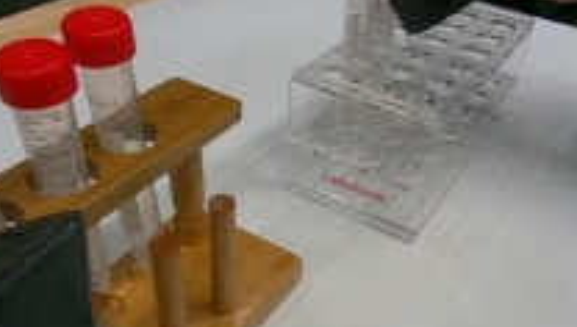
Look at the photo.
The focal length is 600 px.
- Of the spot at (373, 256) and the spot at (203, 106), which sits deeper in the scene?
- the spot at (373, 256)
- Of the spot at (115, 115) and the spot at (342, 322), which sits deeper in the scene?
- the spot at (342, 322)
- From the viewpoint of this shot, is the spot at (206, 250) under 20 inches away? (Y/N)
- Y
- What's the depth of the spot at (495, 236) in this frame?
- 12.4 inches
- For this image, determine the depth of the spot at (353, 1).
- 11.8 inches
- How far apart, point to point, are the spot at (495, 236) and the spot at (353, 1)?
- 5.6 inches
